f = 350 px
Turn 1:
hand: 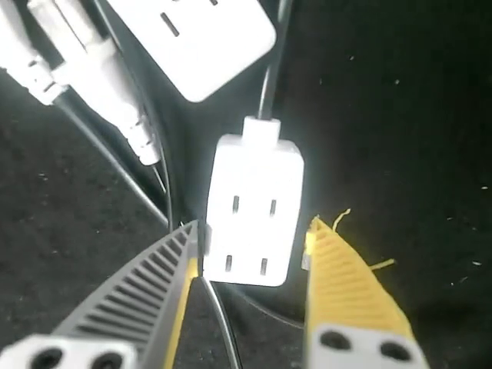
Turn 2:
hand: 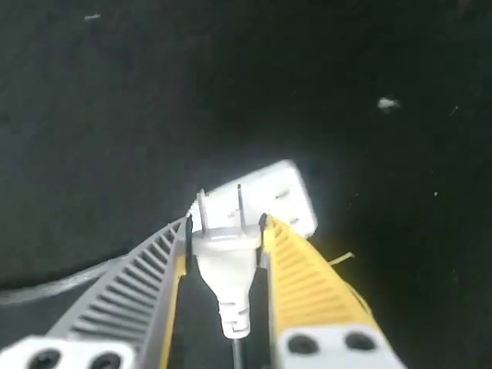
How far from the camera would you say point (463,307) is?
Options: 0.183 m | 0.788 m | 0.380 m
0.183 m
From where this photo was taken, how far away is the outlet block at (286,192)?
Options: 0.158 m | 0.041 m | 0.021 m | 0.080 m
0.158 m
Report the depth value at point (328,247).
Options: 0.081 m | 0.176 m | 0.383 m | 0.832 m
0.176 m
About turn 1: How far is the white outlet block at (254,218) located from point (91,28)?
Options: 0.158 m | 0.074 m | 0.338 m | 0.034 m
0.074 m
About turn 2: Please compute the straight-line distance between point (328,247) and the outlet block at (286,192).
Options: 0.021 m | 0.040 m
0.040 m
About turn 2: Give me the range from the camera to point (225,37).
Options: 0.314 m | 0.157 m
0.157 m
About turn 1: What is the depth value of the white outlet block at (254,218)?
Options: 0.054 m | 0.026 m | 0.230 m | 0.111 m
0.111 m
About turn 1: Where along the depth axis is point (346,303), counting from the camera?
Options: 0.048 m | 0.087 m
0.087 m
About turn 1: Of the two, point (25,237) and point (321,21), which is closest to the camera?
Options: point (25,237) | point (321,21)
point (321,21)
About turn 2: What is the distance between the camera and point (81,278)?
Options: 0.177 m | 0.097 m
0.177 m
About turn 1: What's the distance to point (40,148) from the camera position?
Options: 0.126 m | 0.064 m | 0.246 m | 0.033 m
0.126 m
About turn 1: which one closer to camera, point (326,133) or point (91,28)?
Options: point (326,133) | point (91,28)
point (91,28)
